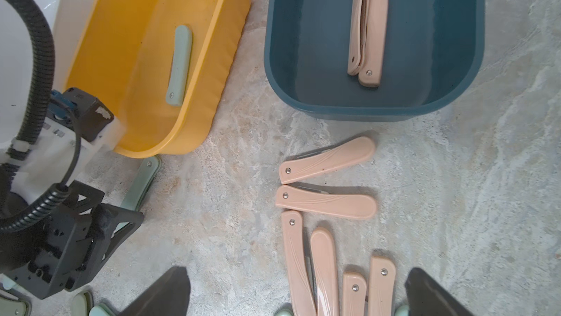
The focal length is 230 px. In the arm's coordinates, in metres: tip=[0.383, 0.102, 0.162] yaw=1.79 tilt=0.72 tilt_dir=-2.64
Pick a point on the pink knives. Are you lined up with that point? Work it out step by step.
Pink knives: pixel (326, 204)
Where the gripper would land if it went straight down: (330, 231)
Error right in the picture ≈ -0.003 m
Error up in the picture ≈ 0.023 m
Picture right, in the arm's axes = (cos(yaw), sin(yaw)) = (cos(1.79), sin(1.79)) = (-0.217, 0.976)
Picture up, in the arm's axes = (-sin(yaw), cos(yaw)) = (-0.976, -0.217)
Move = error right × picture right + error up × picture up = -0.003 × (-0.217, 0.976) + 0.023 × (-0.976, -0.217) = (-0.022, -0.008) m
Target = tip + move = (0.383, 0.102) + (-0.022, -0.008) = (0.361, 0.094) m
Distance to move = √((-0.022)² + (-0.008)²) = 0.023 m
Lined up (within 0.02 m)? 0.023 ≥ 0.02, so no
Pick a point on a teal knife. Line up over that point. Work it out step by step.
Teal knife: pixel (142, 179)
Where the gripper would land if it went straight down: (330, 231)
Error right in the picture ≈ -0.232 m
Error up in the picture ≈ 0.050 m
Picture right, in the arm's axes = (cos(yaw), sin(yaw)) = (cos(1.79), sin(1.79)) = (-0.217, 0.976)
Picture up, in the arm's axes = (-sin(yaw), cos(yaw)) = (-0.976, -0.217)
Move = error right × picture right + error up × picture up = -0.232 × (-0.217, 0.976) + 0.050 × (-0.976, -0.217) = (0.002, -0.237) m
Target = tip + move = (0.383, 0.102) + (0.002, -0.237) = (0.385, -0.135) m
Distance to move = √(0.002² + (-0.237)²) = 0.237 m
Lined up before moving (within 0.02 m)? 0.237 ≥ 0.02, so no
